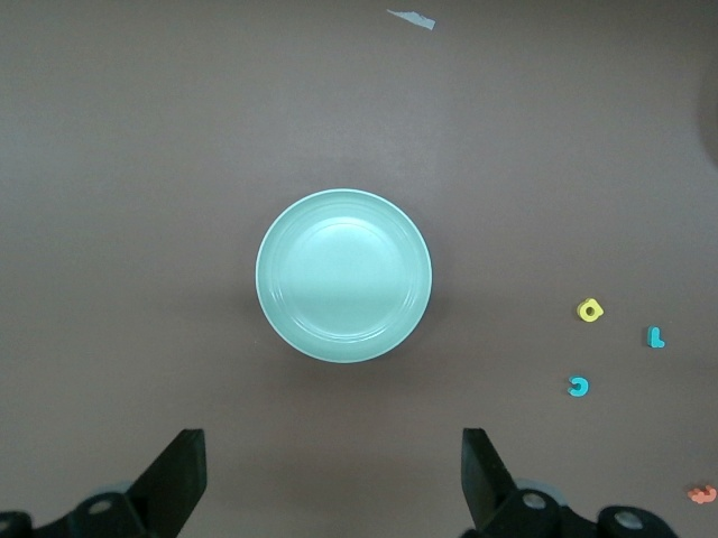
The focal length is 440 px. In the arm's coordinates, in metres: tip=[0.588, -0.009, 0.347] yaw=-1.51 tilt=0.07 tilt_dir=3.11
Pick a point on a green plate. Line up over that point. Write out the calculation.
Green plate: at (344, 262)
Spot straight below the gripper: (355, 280)
Error right in the image ≈ -0.012 m
Error up in the image ≈ 0.021 m
Image right, in the arm's axes = (cos(yaw), sin(yaw)) = (cos(-1.51), sin(-1.51)) = (0.061, -0.998)
Image up, in the arm's axes = (-sin(yaw), cos(yaw)) = (0.998, 0.061)
Move = error right × image right + error up × image up = -0.012 × (0.061, -0.998) + 0.021 × (0.998, 0.061) = (0.020, 0.013) m
Target = tip + move = (0.588, -0.009) + (0.020, 0.013) = (0.608, 0.004) m
Length of the move = √(0.020² + 0.013²) = 0.024 m
Lined up before moving (within 0.02 m)? 0.024 ≥ 0.02, so no
